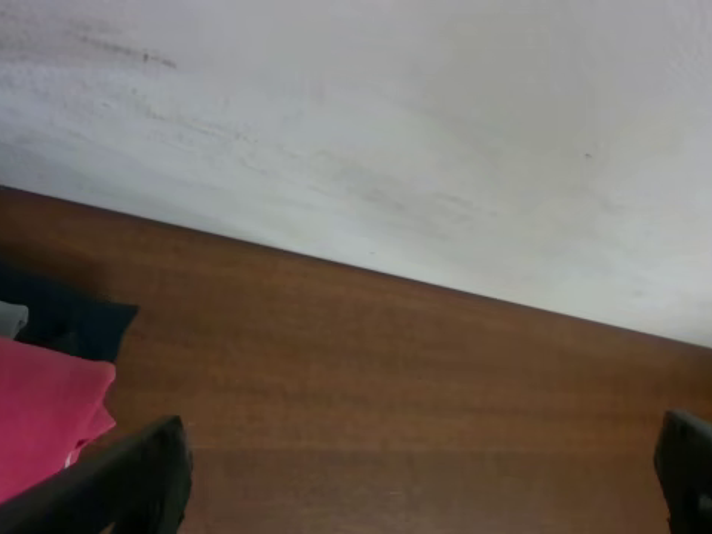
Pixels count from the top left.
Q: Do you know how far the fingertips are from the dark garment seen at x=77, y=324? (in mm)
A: The straight-line distance between the gripper tips and the dark garment seen at x=77, y=324 is 260 millimeters.
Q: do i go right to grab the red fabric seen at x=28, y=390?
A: No
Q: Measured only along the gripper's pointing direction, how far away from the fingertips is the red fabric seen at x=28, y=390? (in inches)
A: Along the tool axis, the red fabric seen at x=28, y=390 sits beyond the tool tip by 2.4 inches.
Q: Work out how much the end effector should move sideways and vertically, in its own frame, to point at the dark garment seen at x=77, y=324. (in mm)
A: The in-plane displacement from the gripper axis to the dark garment seen at x=77, y=324 amounts to 195 millimeters to the left and 74 millimeters down.
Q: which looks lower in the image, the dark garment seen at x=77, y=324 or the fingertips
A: In the image, the fingertips appear lower than the dark garment seen at x=77, y=324.
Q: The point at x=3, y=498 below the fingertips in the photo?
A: Yes.
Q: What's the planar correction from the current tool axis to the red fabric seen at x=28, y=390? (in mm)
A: To line the gripper up with the red fabric seen at x=28, y=390 in its own frame, it should move 139 millimeters to the left and 40 millimeters down.
